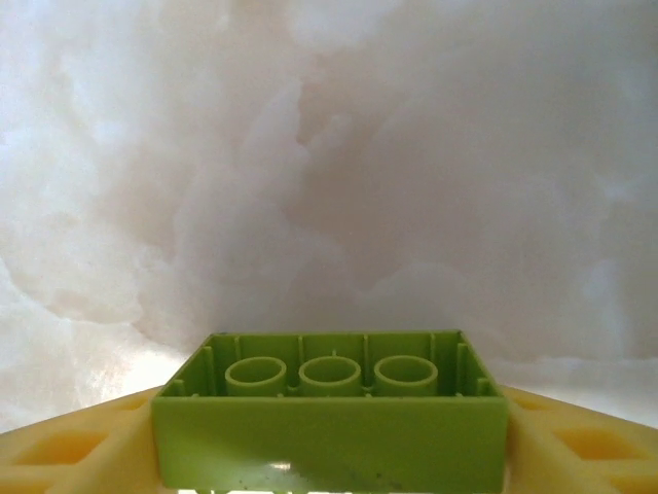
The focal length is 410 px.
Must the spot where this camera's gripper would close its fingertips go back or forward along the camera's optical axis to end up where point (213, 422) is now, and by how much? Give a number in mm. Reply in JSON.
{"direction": "back", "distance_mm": 20}

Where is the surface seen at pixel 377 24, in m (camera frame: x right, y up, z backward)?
(0.011, 0.049, -0.087)

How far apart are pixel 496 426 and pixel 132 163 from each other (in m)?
0.096

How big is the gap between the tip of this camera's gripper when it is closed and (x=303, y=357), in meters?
0.013

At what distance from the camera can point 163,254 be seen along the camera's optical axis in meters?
0.101

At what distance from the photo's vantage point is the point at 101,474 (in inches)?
2.33

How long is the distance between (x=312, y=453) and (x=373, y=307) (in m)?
0.038

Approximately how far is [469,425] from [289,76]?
8.0 centimetres

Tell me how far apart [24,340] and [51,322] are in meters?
0.010

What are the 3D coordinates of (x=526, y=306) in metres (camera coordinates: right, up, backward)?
(0.048, -0.013, -0.097)

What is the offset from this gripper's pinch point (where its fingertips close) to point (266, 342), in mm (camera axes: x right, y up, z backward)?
(-16, 13, -6)

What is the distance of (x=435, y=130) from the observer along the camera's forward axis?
0.091 meters

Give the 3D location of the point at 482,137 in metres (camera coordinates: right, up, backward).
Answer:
(0.034, 0.026, -0.090)

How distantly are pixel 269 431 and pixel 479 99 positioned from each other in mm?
81

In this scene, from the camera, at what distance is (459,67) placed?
0.088 meters

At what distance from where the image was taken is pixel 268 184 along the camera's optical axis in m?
0.096

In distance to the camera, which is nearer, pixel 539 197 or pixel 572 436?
pixel 572 436

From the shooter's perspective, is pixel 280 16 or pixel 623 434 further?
pixel 280 16

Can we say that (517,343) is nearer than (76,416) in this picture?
No

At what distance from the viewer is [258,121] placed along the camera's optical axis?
0.306ft

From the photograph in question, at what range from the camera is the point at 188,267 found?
101 mm

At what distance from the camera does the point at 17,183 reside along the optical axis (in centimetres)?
10.0

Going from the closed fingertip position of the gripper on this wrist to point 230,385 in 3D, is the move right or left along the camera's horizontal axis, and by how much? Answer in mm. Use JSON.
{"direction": "left", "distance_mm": 21}

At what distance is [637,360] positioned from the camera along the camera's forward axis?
0.098 metres

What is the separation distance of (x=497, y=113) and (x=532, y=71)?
0.037ft
